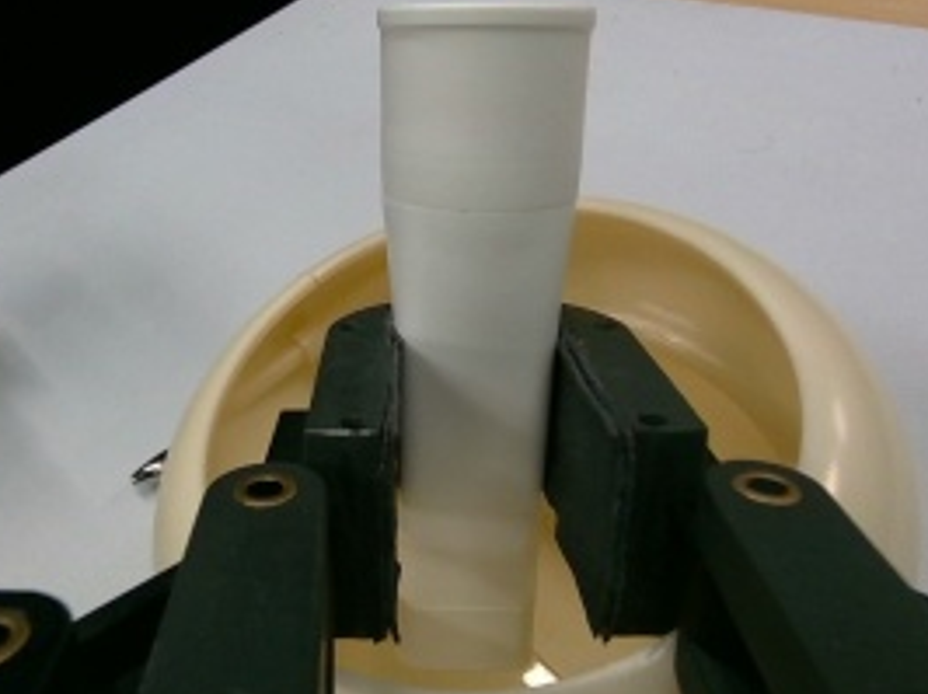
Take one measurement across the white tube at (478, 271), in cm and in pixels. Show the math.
True span: about 7.7 cm
Endpoints: (467, 667), (486, 8)
Span in the image = sqrt((486 - 467)^2 + (667 - 8)^2) = 659 px
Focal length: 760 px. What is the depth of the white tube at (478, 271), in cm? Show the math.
Distance from the camera = focal length * true span / span in the image = 760 * 7.7 / 659 = 8.9 cm
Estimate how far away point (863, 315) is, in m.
0.214
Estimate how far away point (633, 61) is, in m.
0.343
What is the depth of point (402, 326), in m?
0.091
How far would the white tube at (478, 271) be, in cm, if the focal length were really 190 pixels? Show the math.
Distance from the camera = focal length * true span / span in the image = 190 * 7.7 / 659 = 2.2 cm
